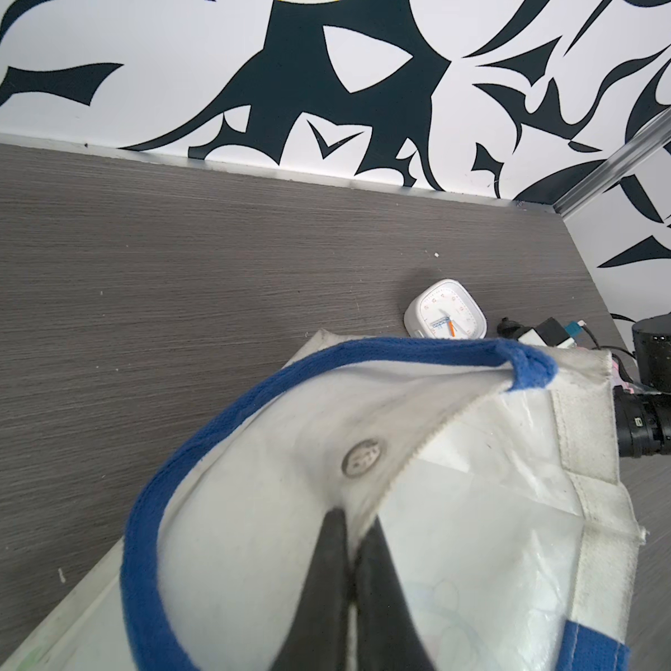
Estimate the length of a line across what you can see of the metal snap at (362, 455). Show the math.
Physical span ~ 1.3 cm
Edges: (344, 474), (378, 440)
Apparent span = sqrt((378 - 344)**2 + (474 - 440)**2) = 48 px
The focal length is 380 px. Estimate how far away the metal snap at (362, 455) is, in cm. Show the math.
Distance from the camera = focal length * physical span / apparent span = 380 * 1.3 / 48 = 10.3 cm
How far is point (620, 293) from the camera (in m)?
0.769
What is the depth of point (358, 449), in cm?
10.7
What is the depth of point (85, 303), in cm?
34.5
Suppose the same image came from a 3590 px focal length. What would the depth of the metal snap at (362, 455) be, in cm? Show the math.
Distance from the camera = focal length * physical span / apparent span = 3590 * 1.3 / 48 = 97.2 cm
